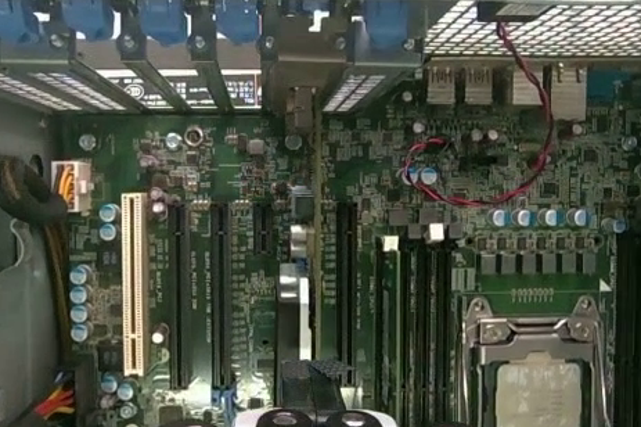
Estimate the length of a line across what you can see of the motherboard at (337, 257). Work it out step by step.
Real span ≈ 27.6 cm
Endpoints: (69, 242), (618, 273)
Span in the image = √((618 − 69)² + (273 − 242)²) = 550 px
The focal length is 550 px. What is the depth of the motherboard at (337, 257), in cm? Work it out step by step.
Distance = focal length × real span / span in the image = 550 × 27.6 / 550 = 27.6 cm
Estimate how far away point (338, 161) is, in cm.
27.0
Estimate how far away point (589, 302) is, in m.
0.275
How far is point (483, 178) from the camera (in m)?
0.272
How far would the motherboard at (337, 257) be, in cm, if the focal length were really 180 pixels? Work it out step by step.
Distance = focal length × real span / span in the image = 180 × 27.6 / 550 = 9.0 cm
